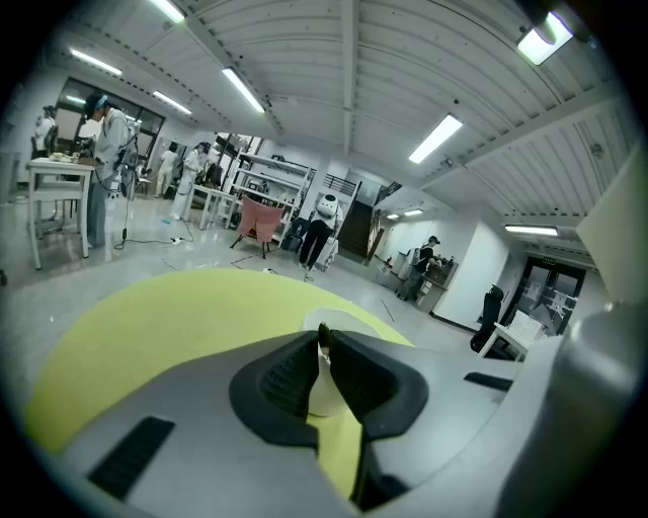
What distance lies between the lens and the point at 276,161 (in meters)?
3.30

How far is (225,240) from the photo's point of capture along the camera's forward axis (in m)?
2.62

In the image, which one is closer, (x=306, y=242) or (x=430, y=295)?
(x=306, y=242)

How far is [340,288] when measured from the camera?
272.5 centimetres

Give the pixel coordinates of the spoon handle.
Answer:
(324, 333)

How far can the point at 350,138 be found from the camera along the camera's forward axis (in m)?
3.02

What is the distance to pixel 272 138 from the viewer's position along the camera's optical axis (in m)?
3.77

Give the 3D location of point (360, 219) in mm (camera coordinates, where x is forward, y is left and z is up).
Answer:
(4614, -1151, 1204)

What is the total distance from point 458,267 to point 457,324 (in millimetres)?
1526

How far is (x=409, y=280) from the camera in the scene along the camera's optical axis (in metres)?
3.50

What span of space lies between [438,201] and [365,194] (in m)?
2.36

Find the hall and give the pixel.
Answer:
(100, 151)

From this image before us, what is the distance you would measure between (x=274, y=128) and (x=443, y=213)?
221.89 inches

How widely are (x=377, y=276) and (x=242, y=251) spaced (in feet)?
11.43

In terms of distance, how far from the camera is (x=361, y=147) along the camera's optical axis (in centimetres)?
333.0

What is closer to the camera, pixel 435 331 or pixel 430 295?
pixel 435 331

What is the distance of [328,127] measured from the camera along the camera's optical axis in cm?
299.5

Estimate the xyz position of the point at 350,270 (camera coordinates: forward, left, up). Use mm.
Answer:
(4216, -750, -364)

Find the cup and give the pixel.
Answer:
(324, 393)

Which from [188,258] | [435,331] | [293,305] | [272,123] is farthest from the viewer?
[272,123]
